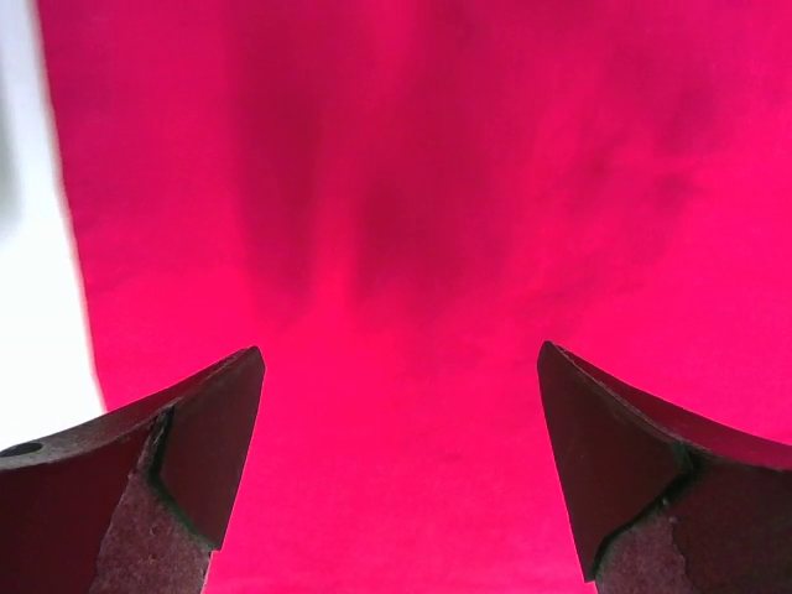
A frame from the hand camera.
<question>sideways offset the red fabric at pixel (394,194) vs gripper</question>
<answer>0.1 cm left</answer>
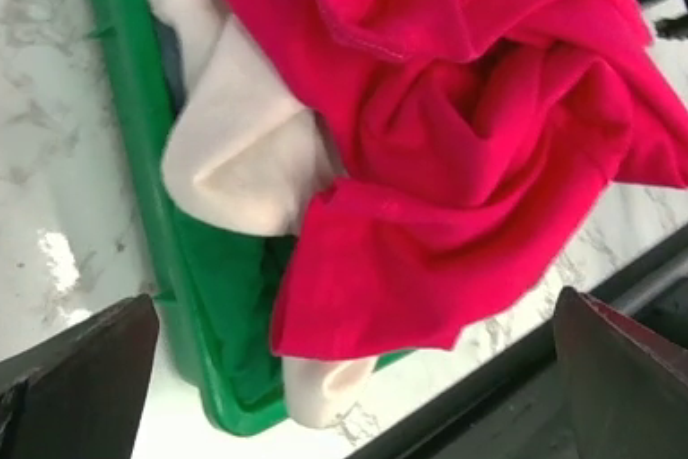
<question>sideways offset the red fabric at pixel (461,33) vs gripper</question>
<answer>3.4 cm right</answer>
